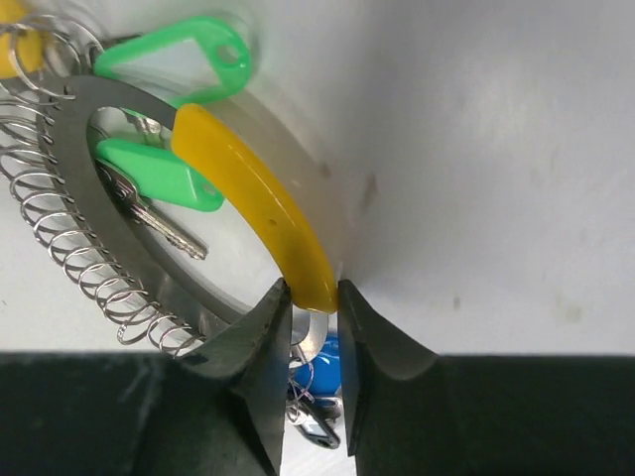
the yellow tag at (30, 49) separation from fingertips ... 5 inches
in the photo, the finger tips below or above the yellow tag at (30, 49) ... below
